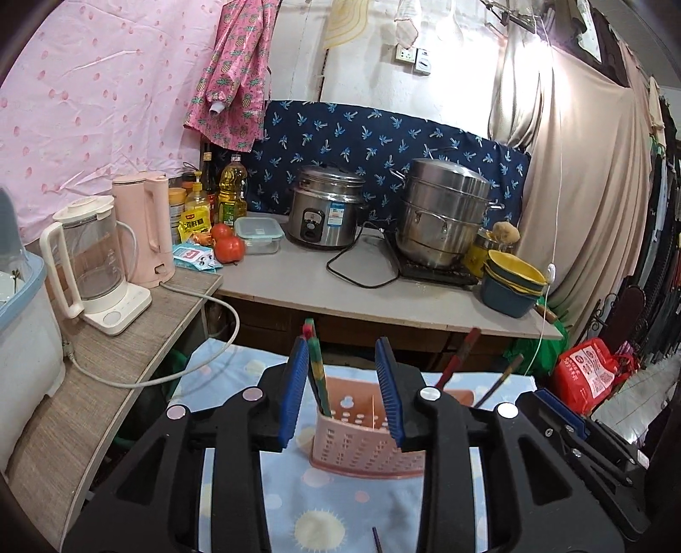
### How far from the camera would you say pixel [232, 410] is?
2.6 in

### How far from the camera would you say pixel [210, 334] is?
29.6 in

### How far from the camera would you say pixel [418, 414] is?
2.8 in

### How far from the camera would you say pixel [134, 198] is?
15.0 in

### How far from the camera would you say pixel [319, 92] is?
37.4 in

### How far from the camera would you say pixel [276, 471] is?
10.9 in

